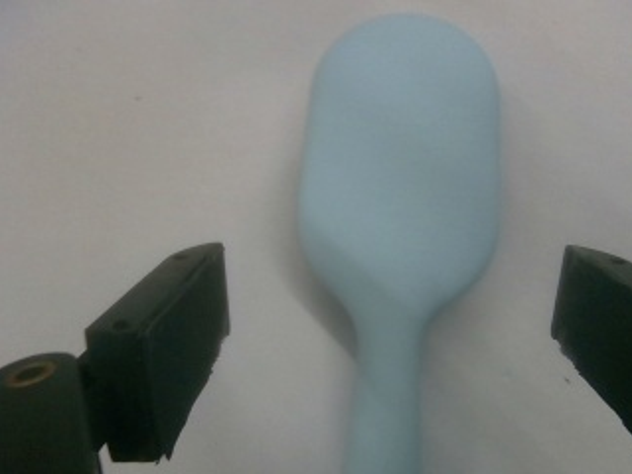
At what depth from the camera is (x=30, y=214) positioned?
0.677 feet

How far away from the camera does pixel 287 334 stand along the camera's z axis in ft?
0.569

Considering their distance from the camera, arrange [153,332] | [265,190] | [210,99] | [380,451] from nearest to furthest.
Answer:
[153,332] → [380,451] → [265,190] → [210,99]

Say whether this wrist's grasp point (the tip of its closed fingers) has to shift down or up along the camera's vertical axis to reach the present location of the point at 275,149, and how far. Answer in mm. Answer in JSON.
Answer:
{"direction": "up", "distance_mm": 48}

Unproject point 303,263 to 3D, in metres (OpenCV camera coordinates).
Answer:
(-0.005, 0.011, 0.183)

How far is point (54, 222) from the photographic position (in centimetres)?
20.3

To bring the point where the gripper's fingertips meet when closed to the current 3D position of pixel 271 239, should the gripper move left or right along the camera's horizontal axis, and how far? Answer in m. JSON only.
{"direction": "left", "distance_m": 0.037}

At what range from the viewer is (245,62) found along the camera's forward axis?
224 millimetres

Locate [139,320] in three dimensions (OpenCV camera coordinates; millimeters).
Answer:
(-27, 13, 68)

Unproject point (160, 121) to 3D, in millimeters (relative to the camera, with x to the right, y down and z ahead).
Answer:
(-75, -57, 217)

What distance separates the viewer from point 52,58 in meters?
0.239

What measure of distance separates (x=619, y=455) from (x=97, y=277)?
0.216 metres

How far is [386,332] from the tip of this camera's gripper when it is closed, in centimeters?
5.4

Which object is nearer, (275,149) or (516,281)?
(516,281)

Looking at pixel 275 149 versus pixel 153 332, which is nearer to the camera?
pixel 153 332

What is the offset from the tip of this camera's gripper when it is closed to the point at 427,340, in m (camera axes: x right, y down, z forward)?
(0.026, 0.034, 0.055)

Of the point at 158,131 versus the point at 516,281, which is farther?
the point at 158,131

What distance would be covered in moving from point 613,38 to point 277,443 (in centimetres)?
24.6

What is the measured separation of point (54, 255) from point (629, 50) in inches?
11.39

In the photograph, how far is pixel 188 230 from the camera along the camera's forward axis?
195mm

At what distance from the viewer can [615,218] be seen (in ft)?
0.568

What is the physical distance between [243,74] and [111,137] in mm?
72

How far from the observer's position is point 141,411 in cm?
6.8

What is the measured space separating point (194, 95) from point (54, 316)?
0.119 meters

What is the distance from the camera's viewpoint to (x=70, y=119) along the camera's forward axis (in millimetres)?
223

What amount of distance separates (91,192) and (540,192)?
0.203 m

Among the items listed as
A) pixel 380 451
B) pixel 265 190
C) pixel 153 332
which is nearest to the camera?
pixel 153 332
